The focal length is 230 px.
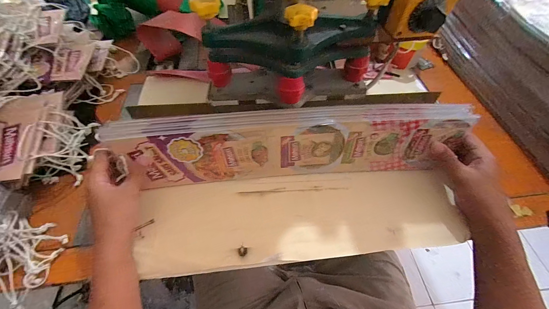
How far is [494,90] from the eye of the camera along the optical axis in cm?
53.4

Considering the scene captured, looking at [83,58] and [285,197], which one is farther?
[83,58]

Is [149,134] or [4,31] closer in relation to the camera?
[149,134]

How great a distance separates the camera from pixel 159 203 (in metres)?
0.406

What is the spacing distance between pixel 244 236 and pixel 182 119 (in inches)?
8.31

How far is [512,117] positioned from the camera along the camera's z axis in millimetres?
493

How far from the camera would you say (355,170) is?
431 millimetres

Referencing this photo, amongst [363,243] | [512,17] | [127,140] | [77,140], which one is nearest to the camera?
[127,140]

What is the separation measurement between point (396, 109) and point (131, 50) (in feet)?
2.456

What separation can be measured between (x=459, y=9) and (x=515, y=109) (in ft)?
1.033

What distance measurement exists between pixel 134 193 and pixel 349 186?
14.14 inches

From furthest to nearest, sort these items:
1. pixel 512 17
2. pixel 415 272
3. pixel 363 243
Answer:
pixel 415 272
pixel 512 17
pixel 363 243

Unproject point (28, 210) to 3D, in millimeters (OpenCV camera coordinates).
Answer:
(-414, 94, 389)

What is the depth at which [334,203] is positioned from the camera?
16.17 inches

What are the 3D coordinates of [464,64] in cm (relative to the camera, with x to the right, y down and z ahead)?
(50.1, -23.6, 60.8)

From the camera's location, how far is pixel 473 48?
1.899 feet

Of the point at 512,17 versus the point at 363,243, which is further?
the point at 512,17

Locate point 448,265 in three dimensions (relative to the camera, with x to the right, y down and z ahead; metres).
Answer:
(0.738, 0.469, 0.976)

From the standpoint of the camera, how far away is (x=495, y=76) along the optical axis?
52.6cm

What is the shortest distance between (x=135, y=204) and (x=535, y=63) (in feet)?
2.507

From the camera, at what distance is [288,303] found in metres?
0.449

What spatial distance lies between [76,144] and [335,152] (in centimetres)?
47.3

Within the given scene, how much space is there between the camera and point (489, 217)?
0.353 metres
